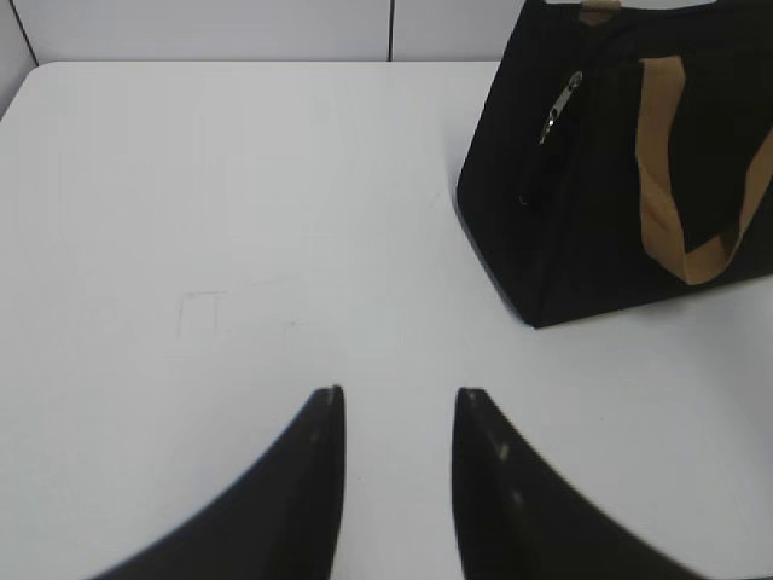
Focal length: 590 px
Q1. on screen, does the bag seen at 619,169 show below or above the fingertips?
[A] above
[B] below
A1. A

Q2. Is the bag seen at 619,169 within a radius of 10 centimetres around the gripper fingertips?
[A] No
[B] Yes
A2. A

